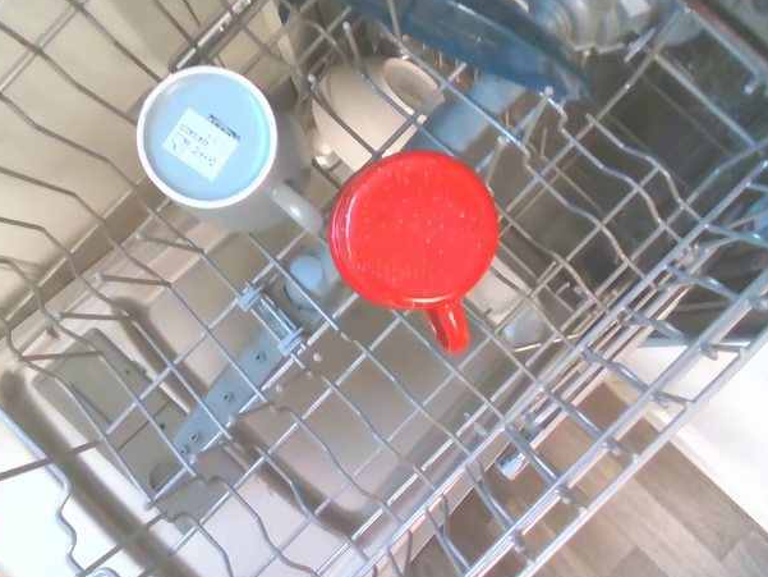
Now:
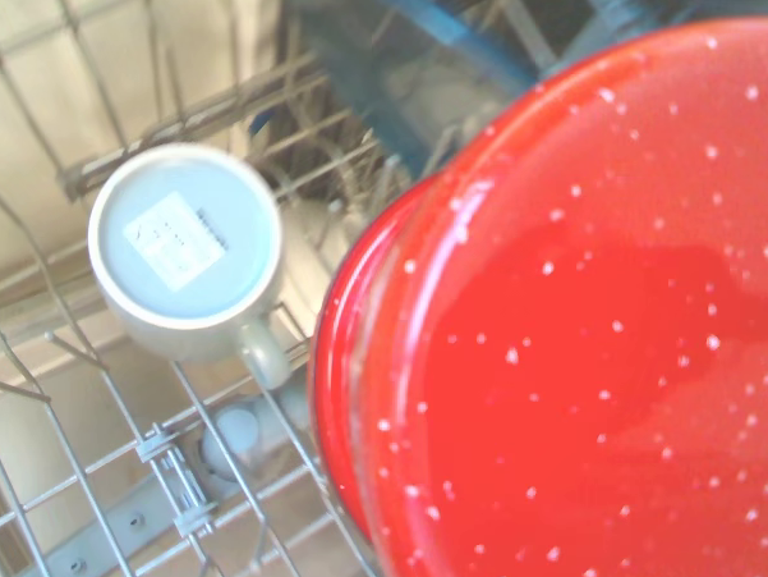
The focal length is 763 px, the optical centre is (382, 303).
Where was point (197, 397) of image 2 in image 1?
[271, 255]
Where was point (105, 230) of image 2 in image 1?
[149, 148]
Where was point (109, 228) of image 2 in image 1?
[152, 146]
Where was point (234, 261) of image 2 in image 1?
[247, 145]
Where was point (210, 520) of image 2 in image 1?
[303, 340]
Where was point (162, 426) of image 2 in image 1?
[252, 283]
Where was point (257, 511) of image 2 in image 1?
[333, 325]
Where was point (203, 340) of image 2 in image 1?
[249, 211]
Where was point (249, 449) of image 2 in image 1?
[318, 284]
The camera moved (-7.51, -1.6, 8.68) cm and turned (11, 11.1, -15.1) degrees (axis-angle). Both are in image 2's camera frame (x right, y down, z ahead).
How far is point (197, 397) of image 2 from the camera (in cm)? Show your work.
Same point in image 1: (271, 255)
Lens distortion: small
Without the rotation = (271, 255) rotated by (-11, -11.1, 15.1) degrees = (112, 353)
Parallax in x = 112 - 197 = -85 px
Pixels from centre = 112 - 382 = -270 px
Depth = (focal length × move right - pixels from centre × move ahead) / parallax = (763 × (-7.51) - (-270) × 8.68) / (-85) = (-5730.13 - (-2343.6)) / (-85) = -3386.53 / (-85) = 39.8 cm
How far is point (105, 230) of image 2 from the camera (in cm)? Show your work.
Same point in image 1: (149, 148)
Lens distortion: small
Without the rotation = (149, 148) rotated by (-11, -11.1, 15.1) degrees = (19, 212)
Parallax in x = 19 - 105 = -86 px
Pixels from centre = 19 - 382 = -363 px
Depth = (focal length × move right - pixels from centre × move ahead) / parallax = (763 × (-7.51) - (-363) × 8.68) / (-86) = (-5730.13 - (-3150.84)) / (-86) = -2579.29 / (-86) = 30.0 cm
